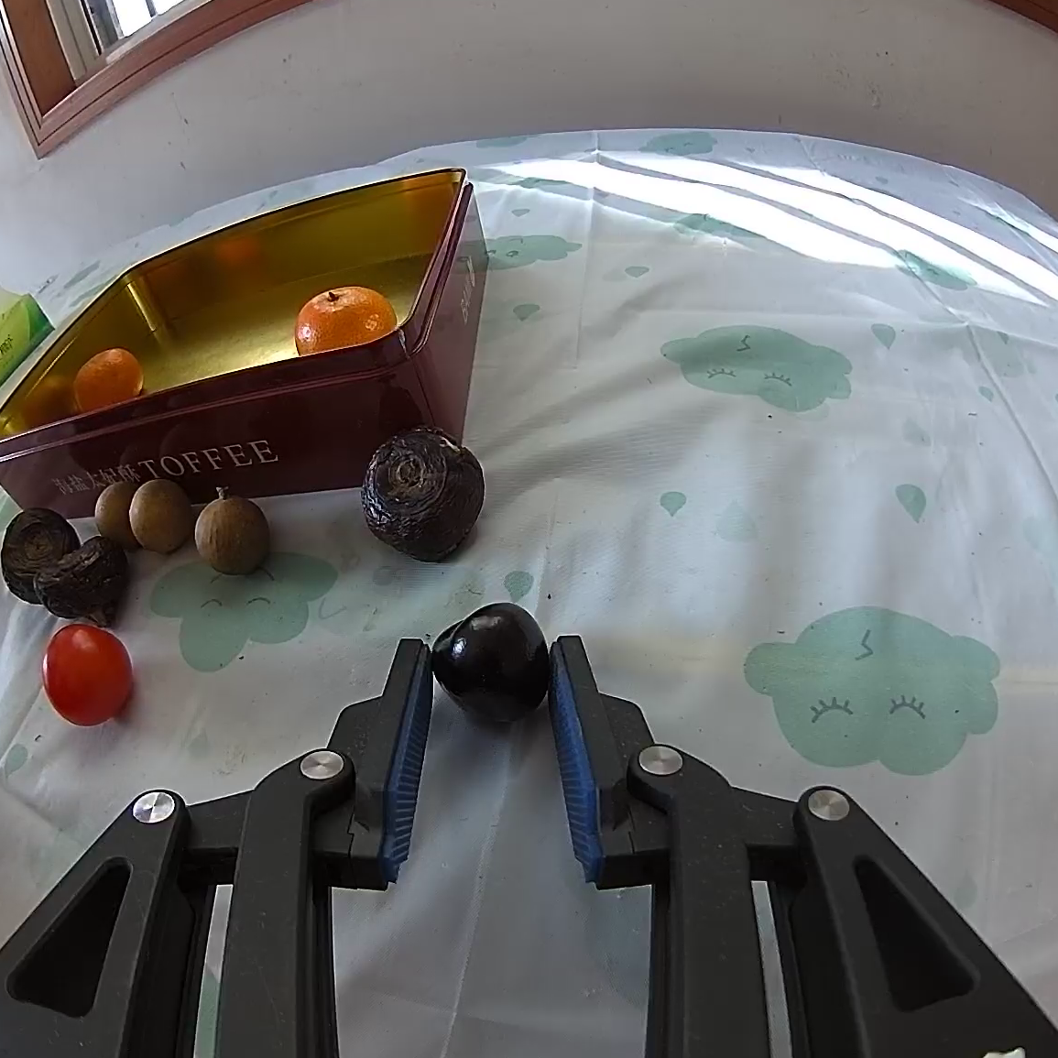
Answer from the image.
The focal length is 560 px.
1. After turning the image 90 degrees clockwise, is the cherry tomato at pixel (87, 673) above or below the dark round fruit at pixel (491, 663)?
above
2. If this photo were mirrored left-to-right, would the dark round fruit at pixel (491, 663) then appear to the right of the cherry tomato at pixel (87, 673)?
no
